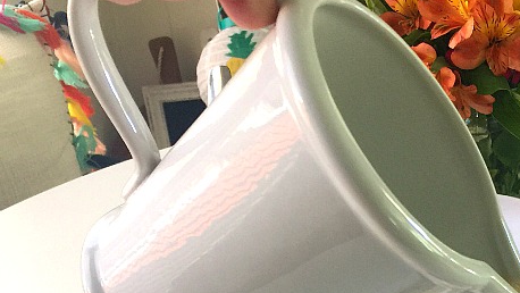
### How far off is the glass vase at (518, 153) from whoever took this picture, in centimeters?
108.0 cm.

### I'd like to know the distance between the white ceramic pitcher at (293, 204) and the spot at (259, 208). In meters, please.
0.018 m.

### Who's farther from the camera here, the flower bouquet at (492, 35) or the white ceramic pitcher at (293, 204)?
The flower bouquet.

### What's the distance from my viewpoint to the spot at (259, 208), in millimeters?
580 mm.

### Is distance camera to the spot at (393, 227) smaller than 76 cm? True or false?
True.

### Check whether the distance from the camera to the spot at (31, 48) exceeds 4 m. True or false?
False.

